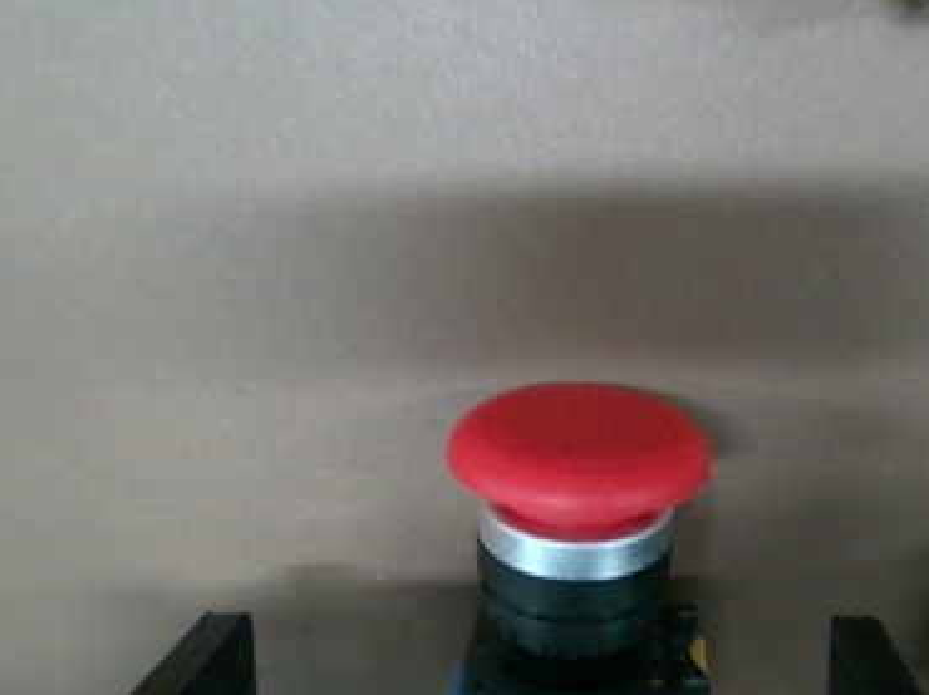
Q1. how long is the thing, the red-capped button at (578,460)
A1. 39 millimeters

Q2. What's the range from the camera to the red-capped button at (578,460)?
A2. 143 millimeters

